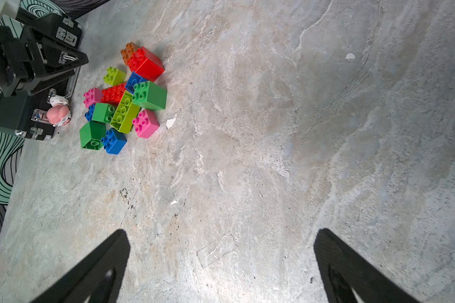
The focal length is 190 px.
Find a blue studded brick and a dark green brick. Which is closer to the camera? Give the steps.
Blue studded brick: pixel (114, 141), depth ≈ 33.5 cm
Dark green brick: pixel (150, 95), depth ≈ 29.3 cm
Depths: 29.3 < 33.5
Closer: dark green brick
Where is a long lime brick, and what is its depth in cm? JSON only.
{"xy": [124, 111], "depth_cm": 34.6}
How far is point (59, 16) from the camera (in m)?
0.48
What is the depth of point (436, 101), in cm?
16.9
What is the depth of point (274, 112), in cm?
23.3
